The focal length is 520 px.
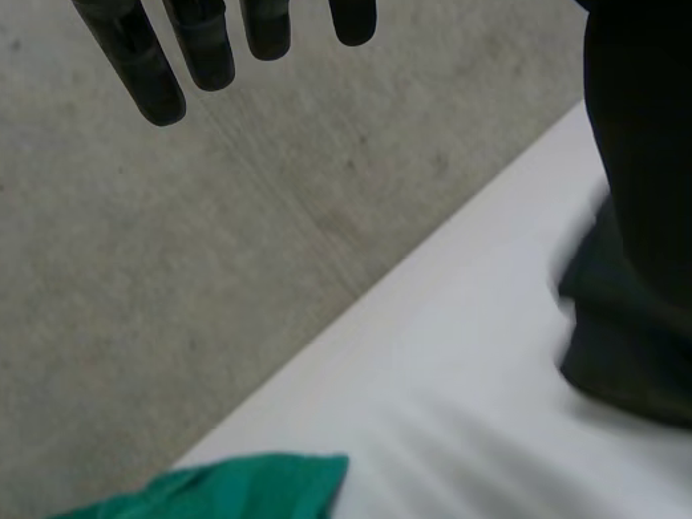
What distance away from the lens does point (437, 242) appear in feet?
2.298

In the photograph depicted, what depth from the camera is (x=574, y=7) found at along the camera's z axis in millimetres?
814

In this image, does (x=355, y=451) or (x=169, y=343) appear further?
(x=169, y=343)

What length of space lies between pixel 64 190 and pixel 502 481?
0.557 meters

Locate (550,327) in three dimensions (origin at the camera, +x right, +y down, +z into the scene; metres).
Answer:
(0.149, 0.049, 0.375)

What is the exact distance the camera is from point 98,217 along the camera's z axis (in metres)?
0.620

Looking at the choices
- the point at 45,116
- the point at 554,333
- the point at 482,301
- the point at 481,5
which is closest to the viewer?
the point at 554,333

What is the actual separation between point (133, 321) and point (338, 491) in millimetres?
369

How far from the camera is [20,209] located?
23.45 inches

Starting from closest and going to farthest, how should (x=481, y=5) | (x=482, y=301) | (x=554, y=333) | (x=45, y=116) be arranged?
(x=554, y=333) → (x=482, y=301) → (x=45, y=116) → (x=481, y=5)

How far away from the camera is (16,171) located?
0.593 m

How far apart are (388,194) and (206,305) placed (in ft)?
0.939

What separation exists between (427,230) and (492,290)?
11.02 inches

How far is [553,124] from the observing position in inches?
31.90

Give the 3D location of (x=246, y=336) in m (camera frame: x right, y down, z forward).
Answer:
(-0.128, 0.099, 0.682)

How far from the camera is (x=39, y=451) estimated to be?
0.617 metres

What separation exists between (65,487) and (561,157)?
72.6 cm

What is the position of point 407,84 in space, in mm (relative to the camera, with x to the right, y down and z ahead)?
(87, -249, 730)

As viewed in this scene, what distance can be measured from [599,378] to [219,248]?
19.50 inches

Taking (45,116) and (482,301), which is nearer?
(482,301)

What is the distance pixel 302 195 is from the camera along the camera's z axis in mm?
694

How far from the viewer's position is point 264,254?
2.242 feet

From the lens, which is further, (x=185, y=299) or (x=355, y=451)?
(x=185, y=299)
